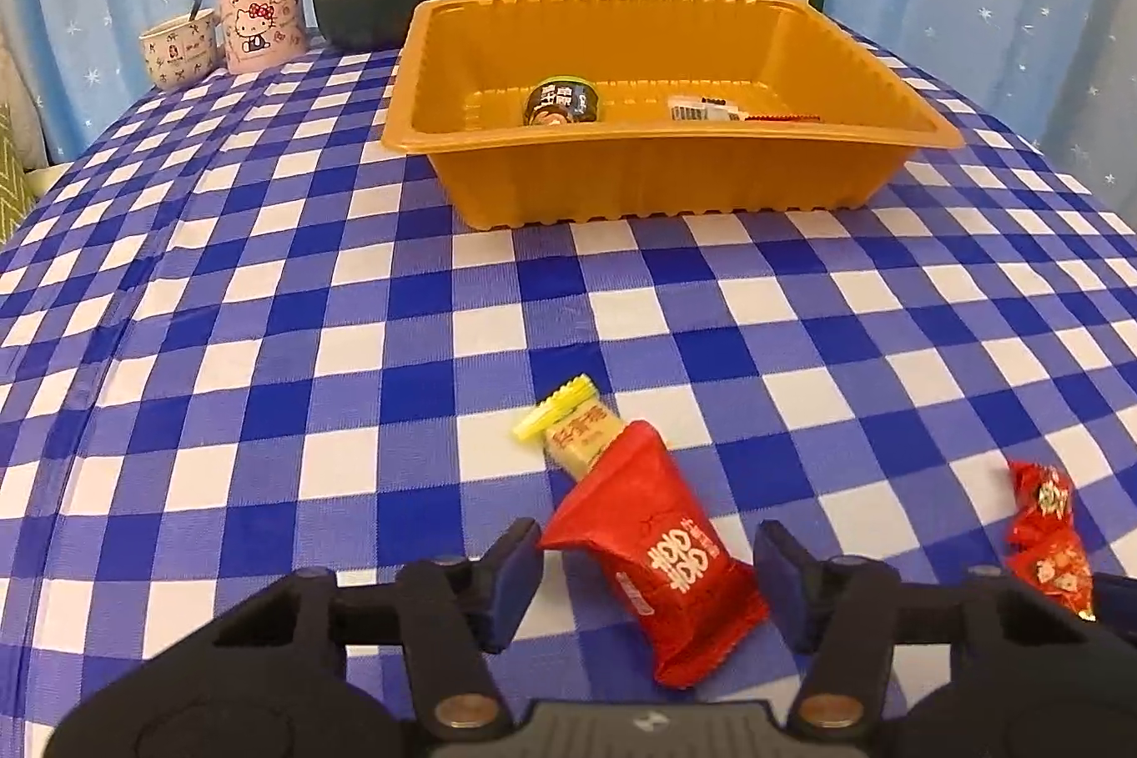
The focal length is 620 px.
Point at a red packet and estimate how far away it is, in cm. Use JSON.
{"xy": [636, 514], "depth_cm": 15.0}
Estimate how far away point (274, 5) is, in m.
0.424
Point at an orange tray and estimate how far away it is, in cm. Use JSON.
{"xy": [474, 55], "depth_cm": 35.9}
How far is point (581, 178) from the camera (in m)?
0.262
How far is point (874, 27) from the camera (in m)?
0.738
